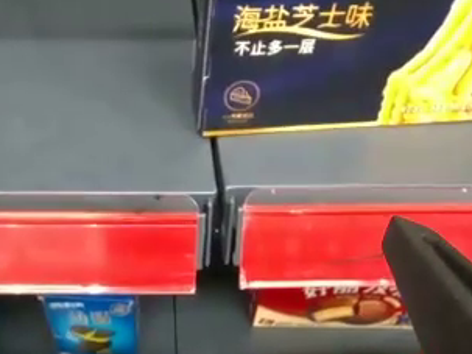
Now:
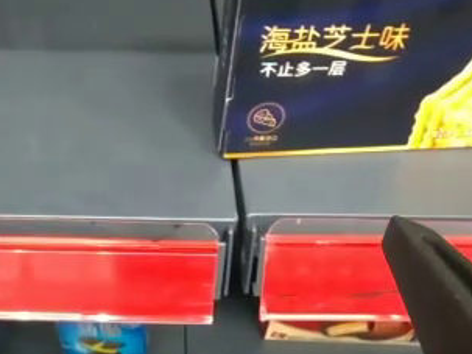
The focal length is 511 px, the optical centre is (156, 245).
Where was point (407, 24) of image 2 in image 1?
[370, 2]
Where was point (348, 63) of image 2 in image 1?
[317, 41]
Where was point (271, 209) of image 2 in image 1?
[248, 182]
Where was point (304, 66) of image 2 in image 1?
[276, 44]
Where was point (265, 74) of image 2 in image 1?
[239, 52]
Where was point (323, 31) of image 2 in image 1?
[292, 10]
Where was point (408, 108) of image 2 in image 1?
[376, 84]
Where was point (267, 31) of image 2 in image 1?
[239, 11]
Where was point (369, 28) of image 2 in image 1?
[336, 7]
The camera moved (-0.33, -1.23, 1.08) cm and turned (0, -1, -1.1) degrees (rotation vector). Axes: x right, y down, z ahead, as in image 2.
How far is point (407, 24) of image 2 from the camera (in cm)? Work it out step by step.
Match in image 1: (370, 2)
Lens distortion: small
Without the rotation = (370, 2) rotated by (0, 1, 1.1) degrees = (385, 4)
Shift in x = 385 - 407 = -22 px
Pixels from centre = 385 - 156 = 229 px
Depth = (focal length * move right - pixels from centre * move ahead) / shift = (511 * (-0.33) - 229 * 1.08) / (-22) = (-168.63 - 247.32) / (-22) = -415.95 / (-22) = 18.9 cm
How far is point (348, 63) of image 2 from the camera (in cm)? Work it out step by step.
Match in image 1: (317, 41)
Lens distortion: small
Without the rotation = (317, 41) rotated by (0, 1, 1.1) degrees = (331, 43)
Shift in y = 43 - 63 = -20 px
Pixels from centre = 43 - 245 = -202 px
Depth = (focal length * move down - pixels from centre * move ahead) / shift = (511 * (-1.23) - (-202) * 1.08) / (-20) = (-628.53 - (-218.16)) / (-20) = -410.37 / (-20) = 20.5 cm
